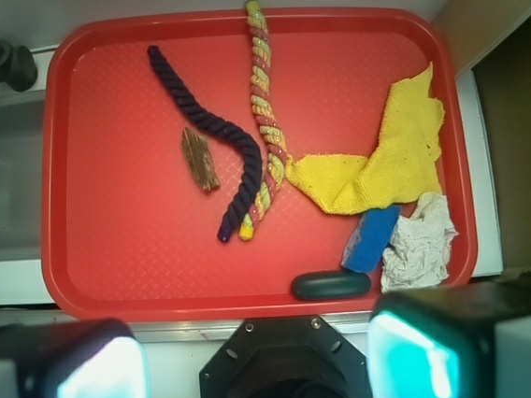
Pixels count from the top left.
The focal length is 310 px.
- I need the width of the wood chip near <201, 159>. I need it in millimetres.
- About 23 mm
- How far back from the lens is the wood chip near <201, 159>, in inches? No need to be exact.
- About 11 in
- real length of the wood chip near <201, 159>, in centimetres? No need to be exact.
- About 7 cm
